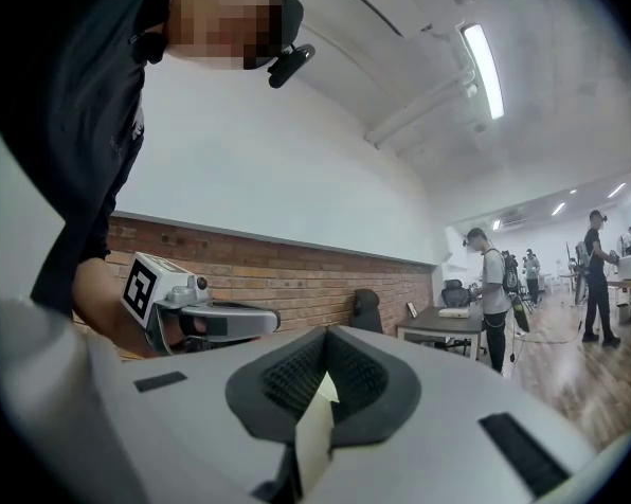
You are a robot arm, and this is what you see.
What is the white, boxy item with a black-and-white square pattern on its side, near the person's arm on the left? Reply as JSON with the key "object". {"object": "hand-held gripper device with a fiducial marker"}
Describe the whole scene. A wide-angle view from a gripper shows its dark, textured jaws around a thin, pale piece of material. A person in dark clothing leans in on the left beside a white device with a square marker, with a partly brick wall behind. On the right, other people stand in a bright room with desks, chairs and a wood-look floor.
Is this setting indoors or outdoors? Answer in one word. Indoors
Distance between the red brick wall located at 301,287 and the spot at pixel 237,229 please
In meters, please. Approximately 0.50 metres.
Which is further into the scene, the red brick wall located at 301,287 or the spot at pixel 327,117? The spot at pixel 327,117.
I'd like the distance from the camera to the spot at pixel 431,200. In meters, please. Approximately 2.43 metres.
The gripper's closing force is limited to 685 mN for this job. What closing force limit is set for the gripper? 685 mN
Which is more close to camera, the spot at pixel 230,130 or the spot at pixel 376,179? The spot at pixel 230,130.
